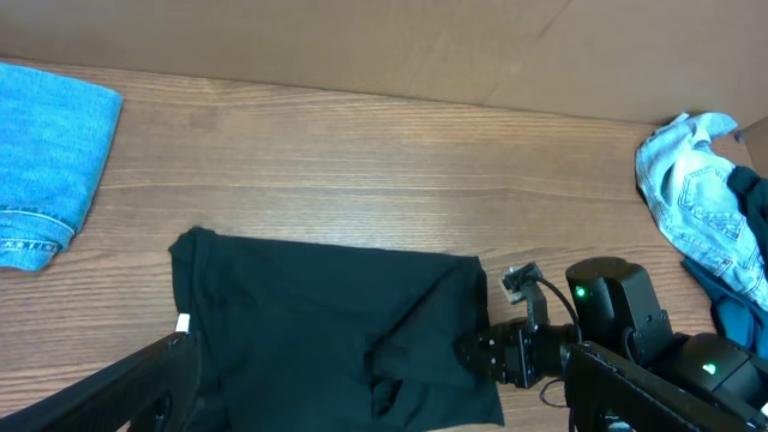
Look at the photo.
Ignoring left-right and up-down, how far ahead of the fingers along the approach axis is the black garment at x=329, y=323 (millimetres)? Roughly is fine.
Approximately 312 millimetres.
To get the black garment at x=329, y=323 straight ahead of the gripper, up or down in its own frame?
For pointing at the black garment at x=329, y=323, the required vertical shift in the gripper's own frame is down.
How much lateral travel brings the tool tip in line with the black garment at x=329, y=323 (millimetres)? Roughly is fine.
71 millimetres left to line up with the black garment at x=329, y=323.
